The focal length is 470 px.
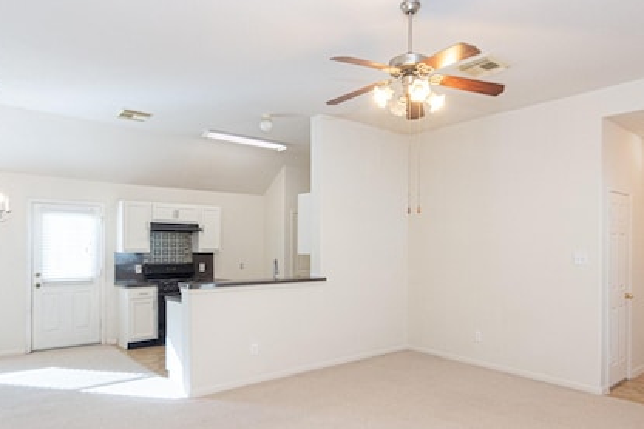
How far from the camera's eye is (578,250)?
4.32 m

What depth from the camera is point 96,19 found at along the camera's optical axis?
318cm

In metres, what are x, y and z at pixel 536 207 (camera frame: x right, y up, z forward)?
(2.22, 0.07, 4.68)

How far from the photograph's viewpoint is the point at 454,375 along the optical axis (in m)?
4.74

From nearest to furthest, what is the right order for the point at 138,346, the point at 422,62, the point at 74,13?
the point at 422,62 < the point at 74,13 < the point at 138,346

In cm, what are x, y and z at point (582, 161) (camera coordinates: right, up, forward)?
(250, 50, 432)

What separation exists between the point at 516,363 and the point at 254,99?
151 inches

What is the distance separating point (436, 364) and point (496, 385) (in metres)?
0.89

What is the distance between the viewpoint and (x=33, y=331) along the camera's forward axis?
6.31 meters

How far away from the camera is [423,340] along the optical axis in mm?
5802

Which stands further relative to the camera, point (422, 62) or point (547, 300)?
point (547, 300)

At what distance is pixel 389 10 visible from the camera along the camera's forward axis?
2883 mm

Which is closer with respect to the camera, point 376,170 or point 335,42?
point 335,42

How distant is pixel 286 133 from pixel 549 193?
10.7ft

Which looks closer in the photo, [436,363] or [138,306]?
[436,363]

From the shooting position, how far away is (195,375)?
4331mm

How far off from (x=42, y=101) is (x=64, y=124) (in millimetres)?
812

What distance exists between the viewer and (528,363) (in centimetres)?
463

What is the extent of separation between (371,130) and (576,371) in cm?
349

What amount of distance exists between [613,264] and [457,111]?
2.22m

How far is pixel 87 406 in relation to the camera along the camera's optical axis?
161 inches

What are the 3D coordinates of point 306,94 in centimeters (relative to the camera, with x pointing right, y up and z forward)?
(-13, 113, 459)

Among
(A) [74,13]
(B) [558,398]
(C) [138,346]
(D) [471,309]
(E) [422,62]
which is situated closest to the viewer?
(E) [422,62]
